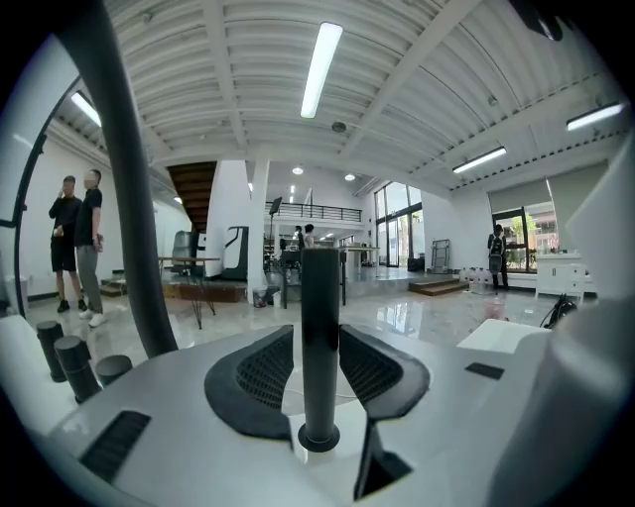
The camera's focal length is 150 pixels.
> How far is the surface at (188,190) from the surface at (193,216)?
approx. 0.79m
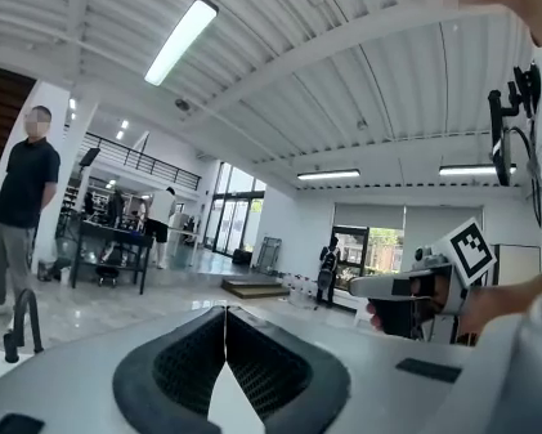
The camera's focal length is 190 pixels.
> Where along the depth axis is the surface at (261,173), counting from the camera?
approx. 4.69m
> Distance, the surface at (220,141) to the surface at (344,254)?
approx. 4.06m
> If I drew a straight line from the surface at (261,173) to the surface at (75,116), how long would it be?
approx. 3.91m
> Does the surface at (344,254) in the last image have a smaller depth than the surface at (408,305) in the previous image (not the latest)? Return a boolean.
false
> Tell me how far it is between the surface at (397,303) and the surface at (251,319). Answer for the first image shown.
approx. 2.29m
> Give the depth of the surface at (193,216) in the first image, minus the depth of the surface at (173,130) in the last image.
0.52m
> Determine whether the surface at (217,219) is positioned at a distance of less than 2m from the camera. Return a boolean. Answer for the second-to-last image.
false
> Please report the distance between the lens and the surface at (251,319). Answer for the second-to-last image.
approx. 1.70m
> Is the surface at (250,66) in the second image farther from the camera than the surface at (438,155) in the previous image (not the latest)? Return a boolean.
false
